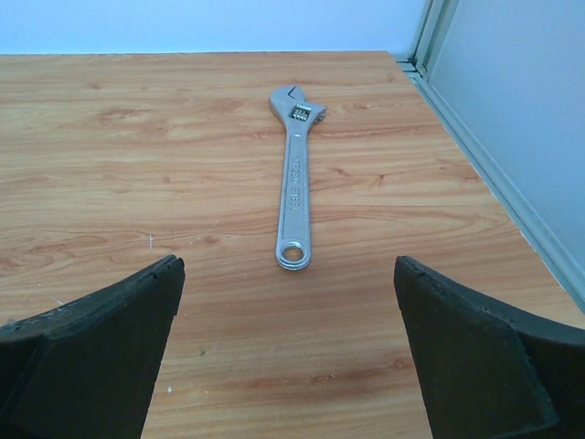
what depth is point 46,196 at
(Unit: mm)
~298 mm

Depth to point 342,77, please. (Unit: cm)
~46.9 cm

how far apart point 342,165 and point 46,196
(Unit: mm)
~265 mm

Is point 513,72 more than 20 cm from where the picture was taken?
yep

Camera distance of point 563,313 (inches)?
~10.0 in

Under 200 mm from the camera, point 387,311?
nope

